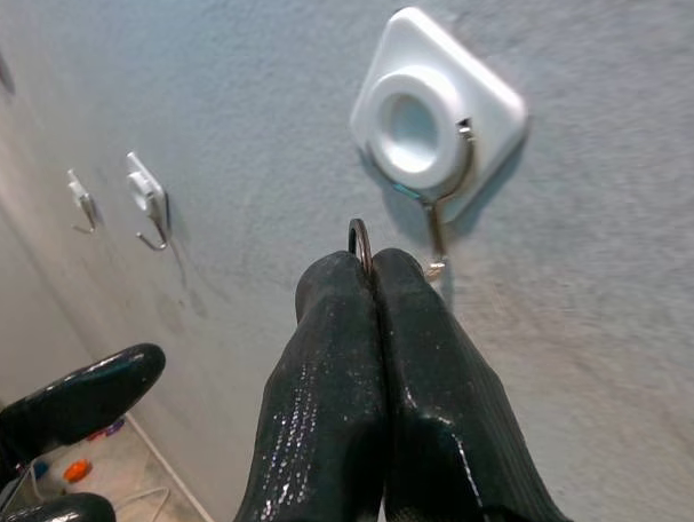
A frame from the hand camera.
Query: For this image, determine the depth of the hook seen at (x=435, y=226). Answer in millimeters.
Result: 132 millimeters
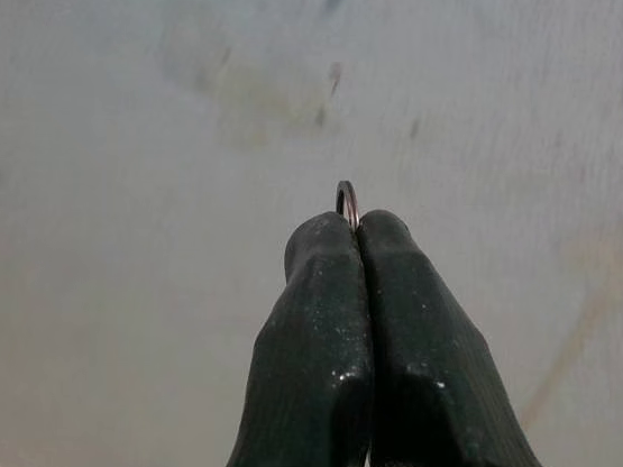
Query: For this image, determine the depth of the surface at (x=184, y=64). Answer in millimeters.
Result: 277 millimeters
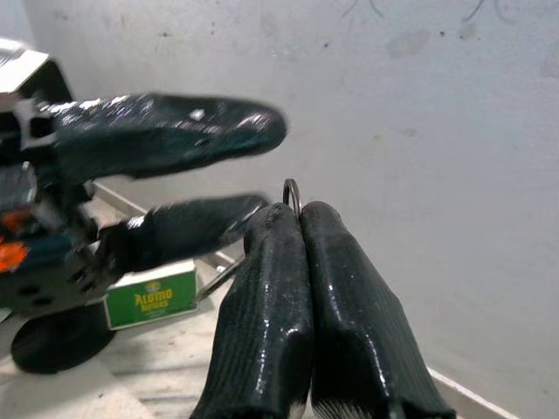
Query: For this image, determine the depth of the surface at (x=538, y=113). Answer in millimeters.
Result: 591 millimeters
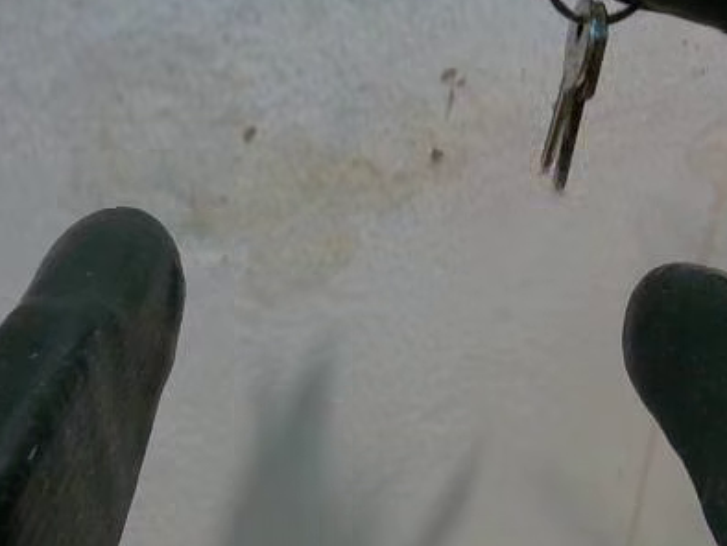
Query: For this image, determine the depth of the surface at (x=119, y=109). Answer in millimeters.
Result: 178 millimeters
